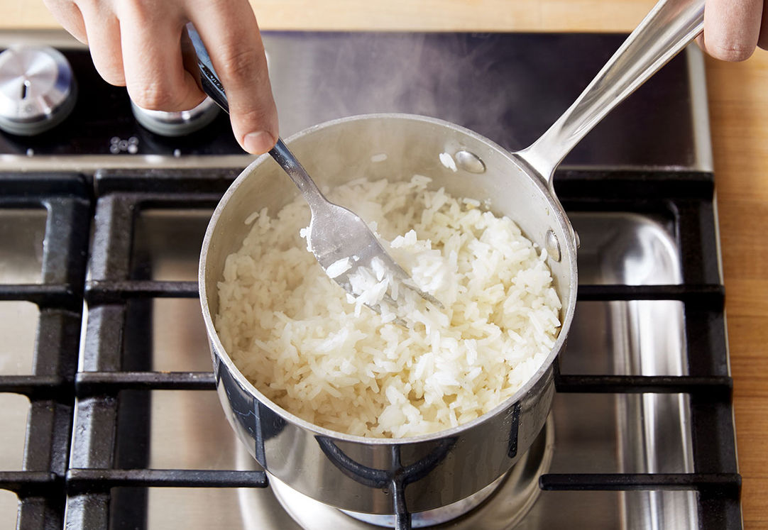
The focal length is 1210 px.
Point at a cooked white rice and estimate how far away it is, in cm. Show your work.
Position in the image: (375, 350)
Endpoints: (216, 323), (559, 306)
Size in pixels = sqrt((559 - 216)^2 + (323 - 306)^2) = 343 px
Physical size ≈ 16.2 cm
Distance from the camera = focal length * physical size / size in pixels = 1210 * 16.2 / 343 = 57.1 cm
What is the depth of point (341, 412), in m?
0.553
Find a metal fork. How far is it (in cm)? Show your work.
Position in the image: (325, 214)
Endpoints: (187, 25), (401, 323)
Size in pixels = sqrt((401 - 187)^2 + (323 - 25)^2) = 367 px
Physical size ≈ 17.1 cm
Distance from the camera = focal length * physical size / size in pixels = 1210 * 17.1 / 367 = 56.4 cm
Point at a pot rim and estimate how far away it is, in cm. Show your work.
Position in the image: (391, 440)
Endpoints: (200, 296), (575, 287)
Size in pixels = sqrt((575 - 200)^2 + (296 - 287)^2) = 375 px
Physical size ≈ 15.7 cm
Distance from the camera = focal length * physical size / size in pixels = 1210 * 15.7 / 375 = 50.7 cm
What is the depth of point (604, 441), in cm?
60.4
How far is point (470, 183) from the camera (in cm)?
60.5
